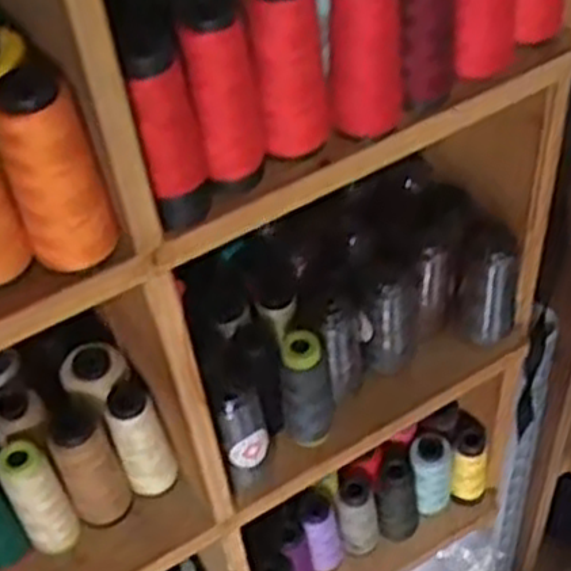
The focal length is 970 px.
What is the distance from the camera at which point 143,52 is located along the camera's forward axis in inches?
19.14

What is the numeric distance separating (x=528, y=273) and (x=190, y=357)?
0.38 metres

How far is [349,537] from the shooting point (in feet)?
3.47

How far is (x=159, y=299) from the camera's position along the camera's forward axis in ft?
1.93

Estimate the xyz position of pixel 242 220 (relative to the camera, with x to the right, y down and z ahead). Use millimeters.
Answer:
(-26, -39, 581)

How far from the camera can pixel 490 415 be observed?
3.580ft

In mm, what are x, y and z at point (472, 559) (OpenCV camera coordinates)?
(237, 347, 1203)

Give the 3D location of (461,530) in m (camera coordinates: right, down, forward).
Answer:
(0.209, 0.291, 1.128)

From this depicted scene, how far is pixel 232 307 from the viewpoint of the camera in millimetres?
802

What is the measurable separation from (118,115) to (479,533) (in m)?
0.85

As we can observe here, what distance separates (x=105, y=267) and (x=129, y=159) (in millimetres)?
71

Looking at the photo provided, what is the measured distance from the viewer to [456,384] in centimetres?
86.3

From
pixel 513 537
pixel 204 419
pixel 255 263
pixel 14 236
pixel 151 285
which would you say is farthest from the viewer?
pixel 513 537

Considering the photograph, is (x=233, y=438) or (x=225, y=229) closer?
(x=225, y=229)

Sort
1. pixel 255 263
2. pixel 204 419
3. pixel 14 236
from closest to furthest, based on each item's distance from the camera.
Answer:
pixel 14 236 < pixel 204 419 < pixel 255 263

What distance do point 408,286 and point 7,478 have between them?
0.36 meters

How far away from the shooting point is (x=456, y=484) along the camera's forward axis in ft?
3.54

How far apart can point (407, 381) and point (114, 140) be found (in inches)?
16.94

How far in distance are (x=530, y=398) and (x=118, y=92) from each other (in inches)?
26.83

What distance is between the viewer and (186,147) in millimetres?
528

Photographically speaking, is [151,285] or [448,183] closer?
[151,285]

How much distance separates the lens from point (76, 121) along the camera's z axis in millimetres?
487

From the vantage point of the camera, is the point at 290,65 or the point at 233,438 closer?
the point at 290,65
